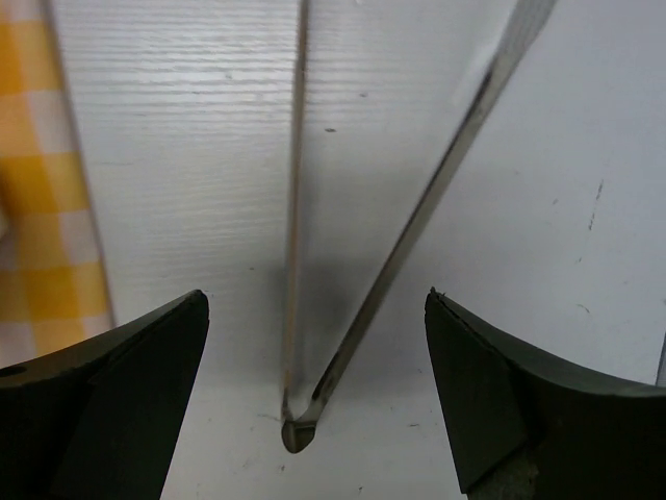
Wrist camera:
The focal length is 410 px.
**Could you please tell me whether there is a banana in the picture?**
No, there is no banana in the picture.

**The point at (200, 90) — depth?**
182 mm

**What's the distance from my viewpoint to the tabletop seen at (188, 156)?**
189 mm

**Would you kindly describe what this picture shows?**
A pair of dark gripper fingers reaches over a pale, scuffed surface where a thin, V-shaped metallic-looking object lies, with a checked cloth at the left edge.

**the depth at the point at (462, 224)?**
207 mm

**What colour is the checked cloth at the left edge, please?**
The checked cloth is yellow-orange and white.

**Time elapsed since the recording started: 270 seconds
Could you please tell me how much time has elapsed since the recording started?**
270 seconds

